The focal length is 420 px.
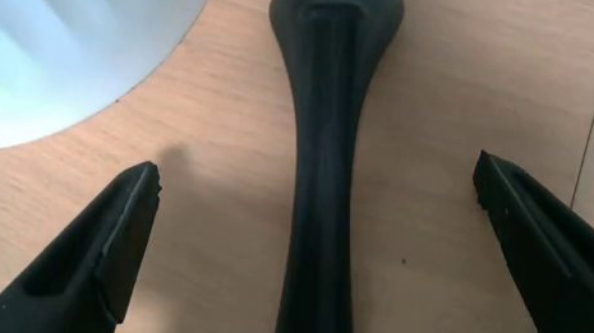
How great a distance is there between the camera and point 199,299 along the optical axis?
126mm

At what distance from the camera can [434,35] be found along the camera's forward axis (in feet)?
0.51

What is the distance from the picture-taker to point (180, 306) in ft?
0.41

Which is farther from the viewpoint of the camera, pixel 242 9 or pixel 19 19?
pixel 242 9

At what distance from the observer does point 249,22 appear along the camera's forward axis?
0.532 feet

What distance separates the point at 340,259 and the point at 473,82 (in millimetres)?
79

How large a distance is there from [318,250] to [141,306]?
0.194 ft

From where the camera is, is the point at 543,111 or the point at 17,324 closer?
the point at 17,324

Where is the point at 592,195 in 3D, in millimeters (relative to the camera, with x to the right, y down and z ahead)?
(91, 9, 129)

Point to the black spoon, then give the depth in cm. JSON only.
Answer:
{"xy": [312, 208], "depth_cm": 12.3}

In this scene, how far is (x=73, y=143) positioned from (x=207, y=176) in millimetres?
52

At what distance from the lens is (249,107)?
14.9 cm

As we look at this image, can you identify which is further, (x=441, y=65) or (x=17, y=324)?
(x=441, y=65)

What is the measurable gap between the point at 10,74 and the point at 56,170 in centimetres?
3.5

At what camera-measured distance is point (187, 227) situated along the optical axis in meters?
0.14

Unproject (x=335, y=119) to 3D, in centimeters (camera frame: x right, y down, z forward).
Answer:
(1.2, -1.5, 13.0)

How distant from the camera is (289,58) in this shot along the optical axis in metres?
0.14

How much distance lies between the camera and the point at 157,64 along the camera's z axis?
0.16m
